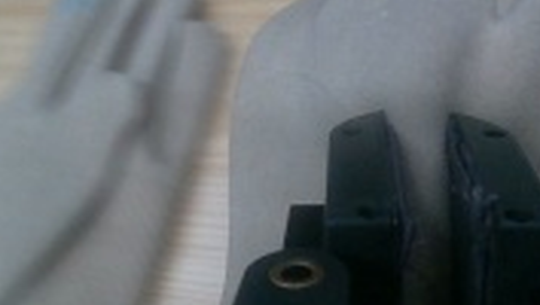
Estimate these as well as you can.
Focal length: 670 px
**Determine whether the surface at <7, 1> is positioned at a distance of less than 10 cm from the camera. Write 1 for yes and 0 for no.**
0

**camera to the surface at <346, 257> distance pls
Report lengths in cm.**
The camera is 7.7 cm from the surface at <346, 257>.

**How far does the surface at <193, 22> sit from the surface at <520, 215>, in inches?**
They're about 7.0 in apart.

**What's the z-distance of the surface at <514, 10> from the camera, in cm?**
It's about 11.5 cm away.

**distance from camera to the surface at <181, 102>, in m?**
The surface at <181, 102> sits about 0.214 m away.

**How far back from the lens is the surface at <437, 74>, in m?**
Looks like 0.112 m.

